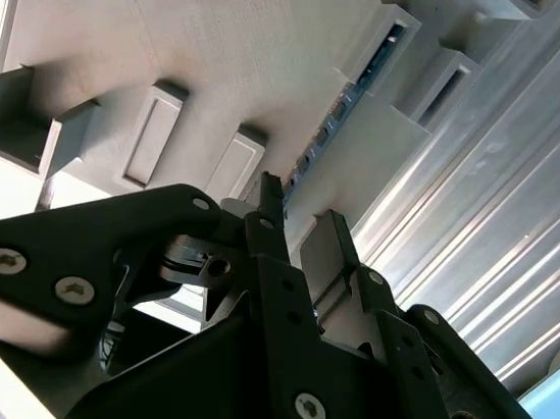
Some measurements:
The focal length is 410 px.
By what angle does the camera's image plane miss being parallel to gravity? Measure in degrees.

63

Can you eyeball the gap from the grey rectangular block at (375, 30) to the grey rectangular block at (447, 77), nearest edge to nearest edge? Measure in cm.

1.9

